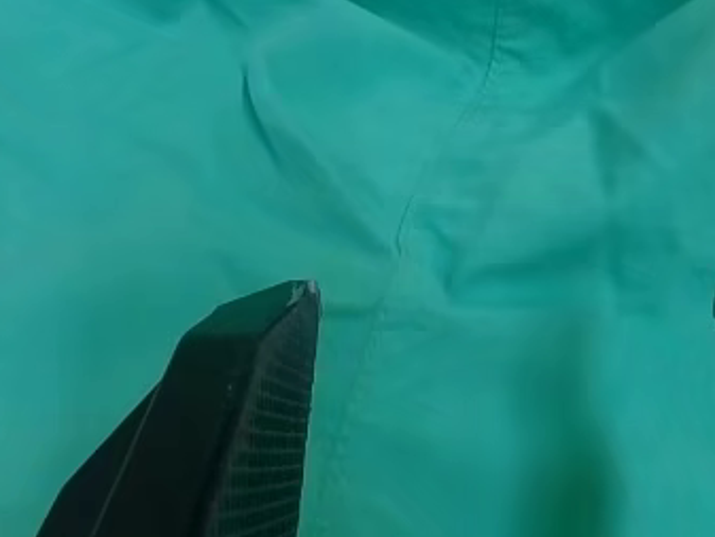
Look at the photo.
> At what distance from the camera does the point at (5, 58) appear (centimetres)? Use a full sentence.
From where the picture was taken, the point at (5, 58) is about 17.3 cm away.
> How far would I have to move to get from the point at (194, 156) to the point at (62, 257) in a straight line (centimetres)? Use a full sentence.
Measured point to point, the point at (194, 156) and the point at (62, 257) are 2.8 cm apart.
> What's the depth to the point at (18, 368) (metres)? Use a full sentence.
The point at (18, 368) appears at a camera distance of 0.141 m.
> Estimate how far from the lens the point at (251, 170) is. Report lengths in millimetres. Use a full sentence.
The point at (251, 170) appears at a camera distance of 151 mm.
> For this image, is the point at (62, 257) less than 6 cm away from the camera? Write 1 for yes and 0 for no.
0
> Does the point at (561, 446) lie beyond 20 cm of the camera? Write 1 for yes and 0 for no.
0
